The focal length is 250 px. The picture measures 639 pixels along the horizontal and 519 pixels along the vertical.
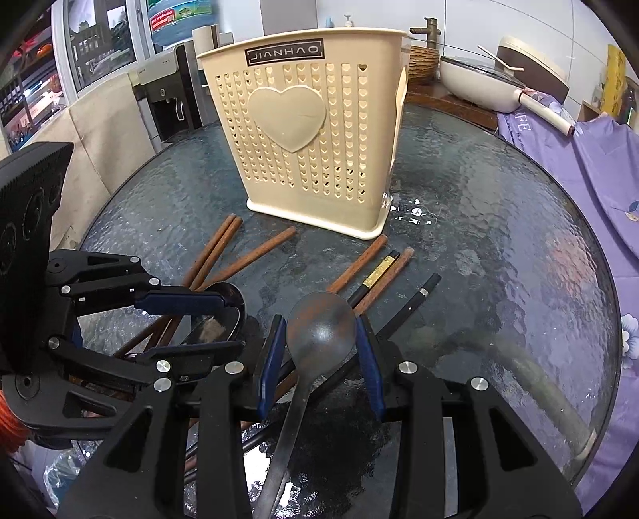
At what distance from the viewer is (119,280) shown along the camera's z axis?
0.11 meters

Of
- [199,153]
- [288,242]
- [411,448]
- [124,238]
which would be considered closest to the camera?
[411,448]

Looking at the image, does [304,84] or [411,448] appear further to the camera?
[304,84]

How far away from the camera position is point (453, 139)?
0.33 meters

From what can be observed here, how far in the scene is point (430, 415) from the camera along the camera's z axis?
2.10 inches

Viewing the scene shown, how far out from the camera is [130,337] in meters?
0.15

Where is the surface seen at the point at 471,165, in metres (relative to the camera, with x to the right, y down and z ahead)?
(0.214, -0.131, 0.280)

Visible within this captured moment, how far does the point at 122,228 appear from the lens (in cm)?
24.5

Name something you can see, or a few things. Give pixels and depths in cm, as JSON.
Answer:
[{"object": "grey spoon", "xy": [319, 325], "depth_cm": 11.4}, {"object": "caddy", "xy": [307, 132], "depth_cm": 14.4}]

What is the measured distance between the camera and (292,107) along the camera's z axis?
13.2 centimetres

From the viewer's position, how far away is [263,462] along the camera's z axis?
0.10 metres

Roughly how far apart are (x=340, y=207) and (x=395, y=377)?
139 millimetres

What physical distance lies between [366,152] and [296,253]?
96 millimetres

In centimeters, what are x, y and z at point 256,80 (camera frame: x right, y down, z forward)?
(-4.0, -11.3, 12.4)

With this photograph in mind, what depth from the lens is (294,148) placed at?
6.23 inches

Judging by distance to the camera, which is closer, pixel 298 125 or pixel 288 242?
pixel 298 125

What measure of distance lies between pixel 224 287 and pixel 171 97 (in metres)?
0.93

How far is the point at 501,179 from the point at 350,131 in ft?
0.89
